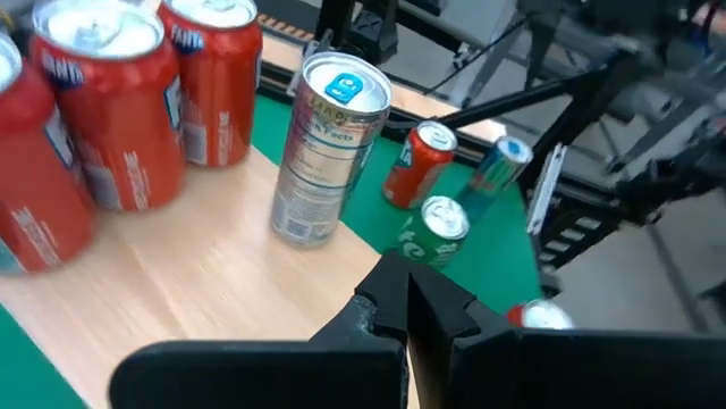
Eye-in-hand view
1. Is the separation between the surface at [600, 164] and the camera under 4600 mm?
Yes.
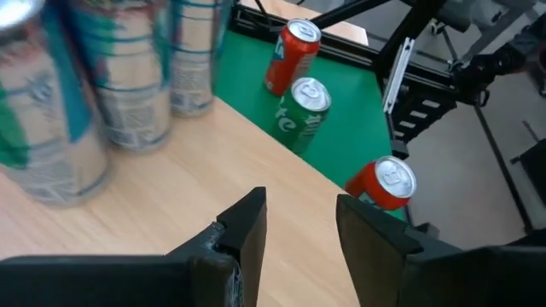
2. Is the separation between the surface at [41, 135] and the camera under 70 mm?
No.
